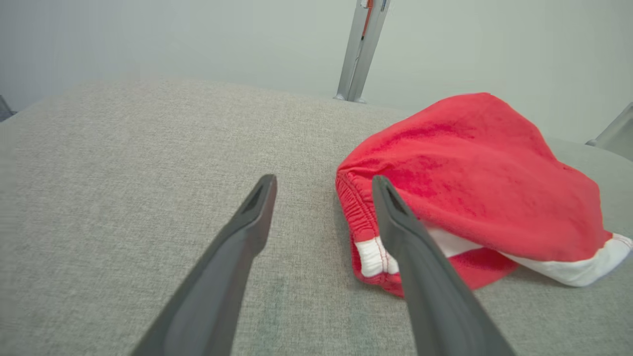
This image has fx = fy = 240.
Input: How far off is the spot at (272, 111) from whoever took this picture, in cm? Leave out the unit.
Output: 30.7
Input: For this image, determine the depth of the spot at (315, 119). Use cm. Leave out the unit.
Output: 30.9
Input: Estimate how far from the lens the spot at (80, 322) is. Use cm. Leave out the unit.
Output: 12.0
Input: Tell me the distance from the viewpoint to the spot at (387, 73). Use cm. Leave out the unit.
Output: 67.0
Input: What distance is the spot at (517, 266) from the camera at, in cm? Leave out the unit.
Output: 18.3
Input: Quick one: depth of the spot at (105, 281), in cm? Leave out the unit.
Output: 13.6
